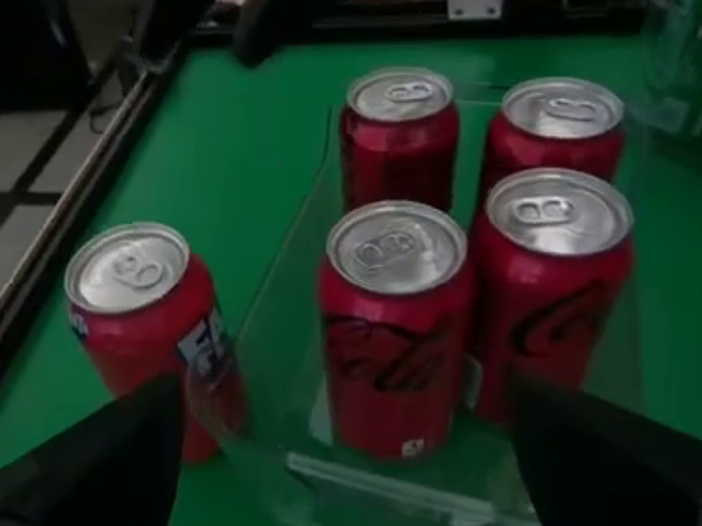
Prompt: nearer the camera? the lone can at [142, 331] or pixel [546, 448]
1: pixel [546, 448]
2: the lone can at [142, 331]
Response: 1: pixel [546, 448]

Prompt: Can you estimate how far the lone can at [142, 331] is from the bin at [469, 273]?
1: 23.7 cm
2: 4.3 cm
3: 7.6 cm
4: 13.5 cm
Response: 4: 13.5 cm

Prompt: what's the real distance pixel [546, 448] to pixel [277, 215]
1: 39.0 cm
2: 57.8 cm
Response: 1: 39.0 cm

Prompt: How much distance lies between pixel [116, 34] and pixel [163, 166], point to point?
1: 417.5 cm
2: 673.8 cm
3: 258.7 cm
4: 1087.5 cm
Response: 3: 258.7 cm

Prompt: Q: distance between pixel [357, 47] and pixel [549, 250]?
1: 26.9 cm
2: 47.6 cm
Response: 2: 47.6 cm

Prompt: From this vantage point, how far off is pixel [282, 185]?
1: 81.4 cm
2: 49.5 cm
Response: 2: 49.5 cm

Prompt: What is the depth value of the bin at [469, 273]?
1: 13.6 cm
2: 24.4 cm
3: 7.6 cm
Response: 2: 24.4 cm

